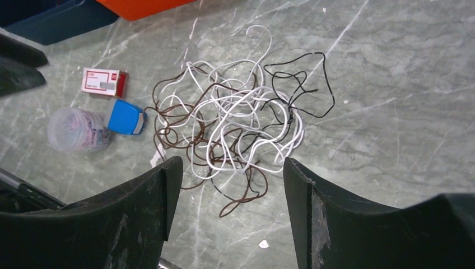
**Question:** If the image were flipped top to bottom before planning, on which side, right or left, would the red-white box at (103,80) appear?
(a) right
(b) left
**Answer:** b

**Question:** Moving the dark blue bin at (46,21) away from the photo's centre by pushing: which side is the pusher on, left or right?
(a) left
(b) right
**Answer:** b

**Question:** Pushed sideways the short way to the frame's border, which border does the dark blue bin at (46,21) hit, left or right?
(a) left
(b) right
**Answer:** a

